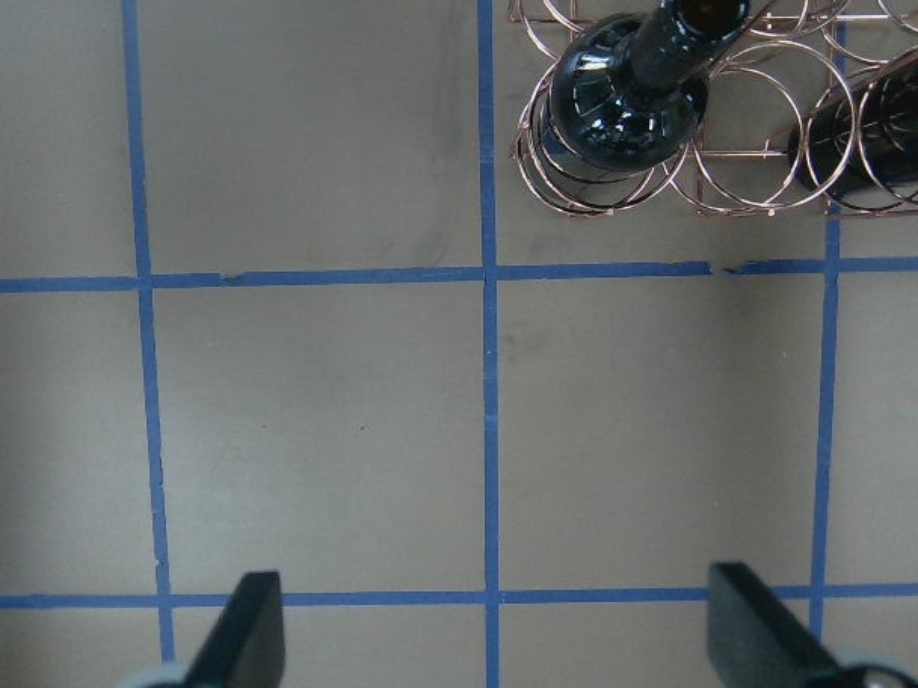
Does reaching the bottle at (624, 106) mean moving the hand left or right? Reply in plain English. With respect to the fingers, the bottle at (624, 106) is located on the right.
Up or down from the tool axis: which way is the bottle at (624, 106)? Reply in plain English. In the end effector's frame, pointing straight at the bottle at (624, 106) requires the gripper to move up.
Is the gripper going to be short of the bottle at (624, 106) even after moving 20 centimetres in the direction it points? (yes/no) No.
